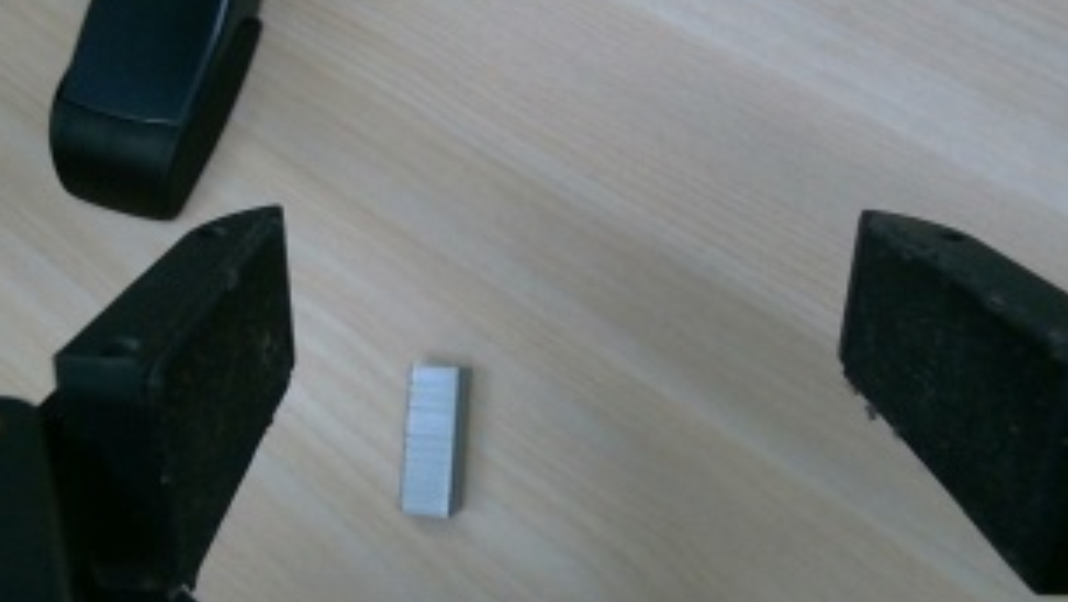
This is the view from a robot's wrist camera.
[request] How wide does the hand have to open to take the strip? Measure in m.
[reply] 0.014 metres
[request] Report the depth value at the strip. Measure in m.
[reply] 0.177 metres
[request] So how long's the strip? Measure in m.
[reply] 0.035 metres
